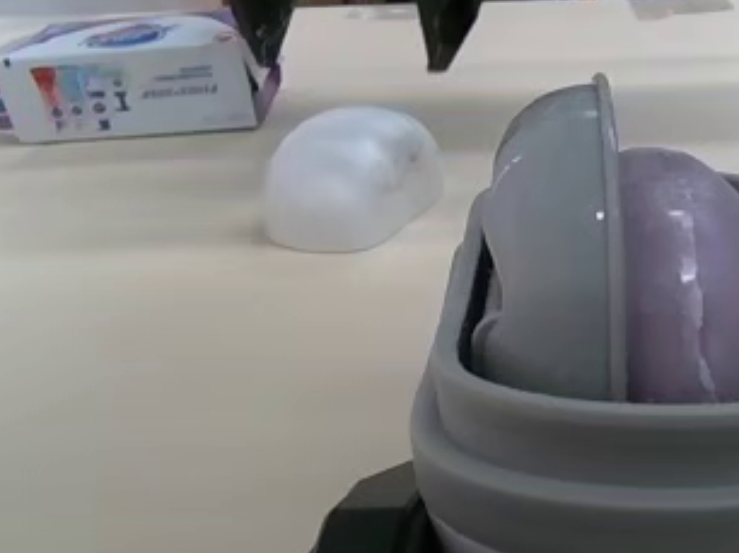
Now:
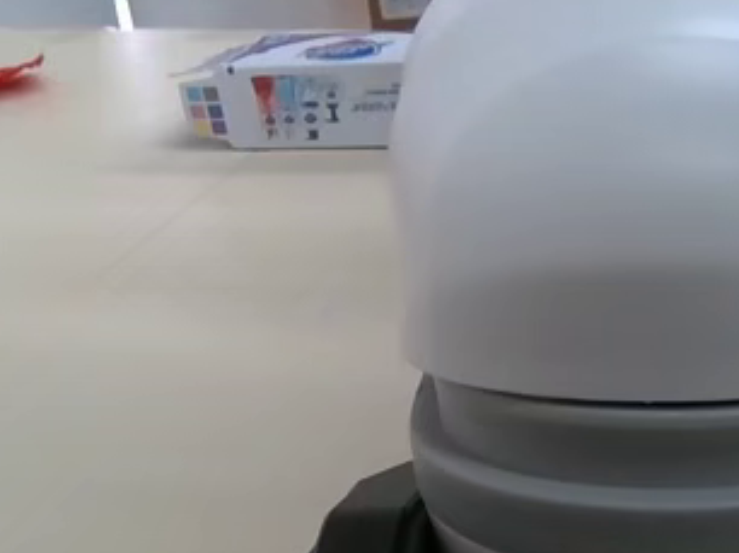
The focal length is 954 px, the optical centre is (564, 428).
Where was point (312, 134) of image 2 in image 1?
[103, 124]
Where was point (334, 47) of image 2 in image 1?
[117, 33]
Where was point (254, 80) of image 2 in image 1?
[34, 72]
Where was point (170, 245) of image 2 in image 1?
out of view
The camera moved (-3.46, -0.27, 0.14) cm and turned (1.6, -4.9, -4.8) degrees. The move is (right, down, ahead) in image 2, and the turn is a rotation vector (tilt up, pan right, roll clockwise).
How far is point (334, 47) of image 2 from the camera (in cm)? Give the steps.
In image 1: (117, 33)
Lens distortion: too large to triangulate
Estimated depth ≈ 37.2 cm
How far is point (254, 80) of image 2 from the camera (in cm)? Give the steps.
In image 1: (34, 72)
Lens distortion: too large to triangulate
Estimated depth ≈ 36.0 cm
